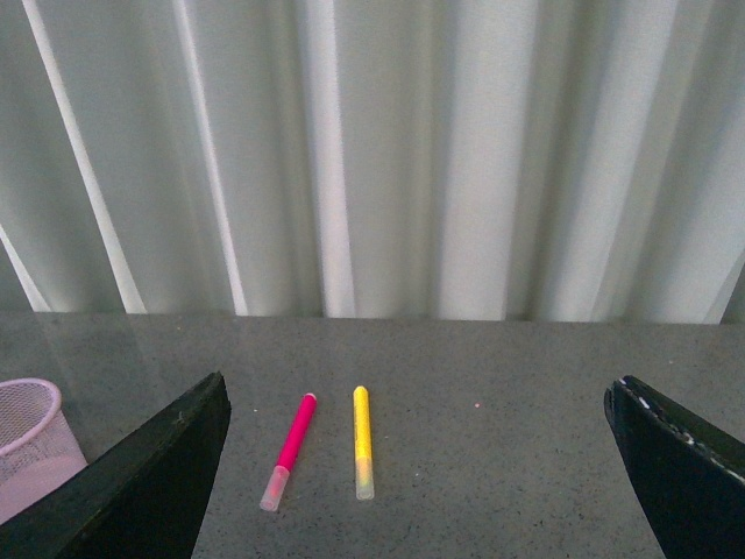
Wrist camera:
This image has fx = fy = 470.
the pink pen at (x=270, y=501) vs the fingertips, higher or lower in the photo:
lower
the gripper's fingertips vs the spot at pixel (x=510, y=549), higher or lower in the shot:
higher
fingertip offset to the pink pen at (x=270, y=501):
left 9.7 centimetres, down 29.2 centimetres and forward 17.6 centimetres
